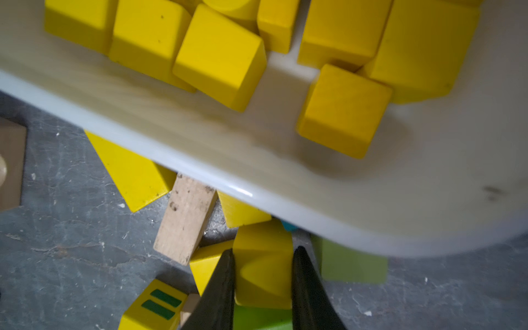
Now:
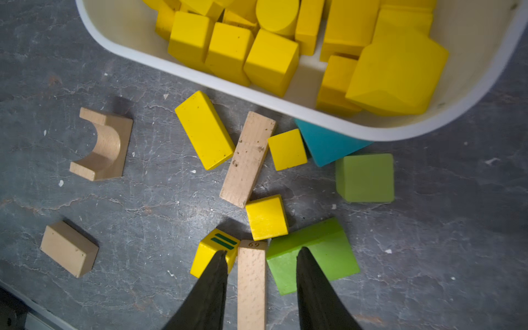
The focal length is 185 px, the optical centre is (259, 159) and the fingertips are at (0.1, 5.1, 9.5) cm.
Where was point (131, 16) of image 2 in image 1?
out of view
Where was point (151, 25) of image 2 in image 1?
out of view
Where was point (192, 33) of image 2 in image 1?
[84, 4]
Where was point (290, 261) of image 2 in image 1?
out of view
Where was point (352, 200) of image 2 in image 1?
[330, 279]
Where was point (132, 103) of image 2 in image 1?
[23, 102]
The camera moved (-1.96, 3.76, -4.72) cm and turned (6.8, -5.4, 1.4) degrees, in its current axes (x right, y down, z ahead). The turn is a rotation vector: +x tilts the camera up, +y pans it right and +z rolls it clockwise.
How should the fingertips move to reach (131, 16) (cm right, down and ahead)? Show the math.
Match in image 1: out of view, so can't triangulate
Estimated depth ≈ 15.3 cm
Right of the camera ≈ -10.6 cm
Down from the camera ≈ -11.0 cm
From the fingertips = (right, down, depth) - fingertips = (-10.6, -11.0, 15.3) - (0.1, 5.1, 9.5) = (-10.7, -16.1, 5.8) cm
Between the fingers? no
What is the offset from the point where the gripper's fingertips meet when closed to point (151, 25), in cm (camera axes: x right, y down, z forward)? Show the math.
Match in image 1: out of view, so can't triangulate
Estimated depth ≈ 16.6 cm
Right of the camera ≈ -9.7 cm
Down from the camera ≈ -11.2 cm
From the fingertips = (right, down, depth) - fingertips = (-9.7, -11.2, 16.6) - (0.1, 5.1, 9.5) = (-9.8, -16.3, 7.1) cm
Between the fingers? no
